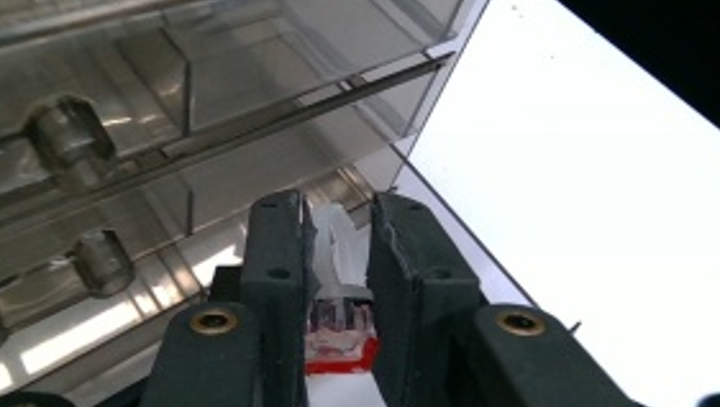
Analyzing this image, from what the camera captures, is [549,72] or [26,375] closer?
[26,375]

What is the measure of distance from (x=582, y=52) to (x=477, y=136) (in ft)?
0.34

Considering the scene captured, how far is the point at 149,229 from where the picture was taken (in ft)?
0.38

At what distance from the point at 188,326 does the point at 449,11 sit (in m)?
0.10

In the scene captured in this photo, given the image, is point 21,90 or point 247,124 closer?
point 21,90

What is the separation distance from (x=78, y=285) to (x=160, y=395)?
0.185ft

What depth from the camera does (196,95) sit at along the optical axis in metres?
0.10

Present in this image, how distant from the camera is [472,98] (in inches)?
10.08

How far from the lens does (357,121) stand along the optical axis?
142mm

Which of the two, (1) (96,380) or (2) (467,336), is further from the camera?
(1) (96,380)

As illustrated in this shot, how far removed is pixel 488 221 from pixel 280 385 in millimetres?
146

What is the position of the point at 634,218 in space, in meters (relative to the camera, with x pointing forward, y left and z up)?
(0.238, -0.110, -0.007)

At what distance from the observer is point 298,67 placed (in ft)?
0.37

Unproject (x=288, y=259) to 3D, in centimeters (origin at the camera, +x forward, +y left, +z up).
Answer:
(8.6, 1.1, -0.9)

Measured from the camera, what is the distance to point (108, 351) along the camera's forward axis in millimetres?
141

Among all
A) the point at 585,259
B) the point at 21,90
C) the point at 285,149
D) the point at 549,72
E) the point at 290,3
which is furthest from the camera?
the point at 549,72

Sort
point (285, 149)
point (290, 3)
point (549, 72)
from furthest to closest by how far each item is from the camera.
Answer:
1. point (549, 72)
2. point (285, 149)
3. point (290, 3)

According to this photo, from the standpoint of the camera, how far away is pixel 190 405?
0.06m

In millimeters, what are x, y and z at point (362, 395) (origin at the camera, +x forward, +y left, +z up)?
(157, -1, -55)

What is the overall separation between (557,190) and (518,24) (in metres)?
0.11

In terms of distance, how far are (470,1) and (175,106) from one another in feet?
0.25

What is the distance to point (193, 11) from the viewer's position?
0.278ft

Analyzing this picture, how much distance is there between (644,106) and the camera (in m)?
0.29
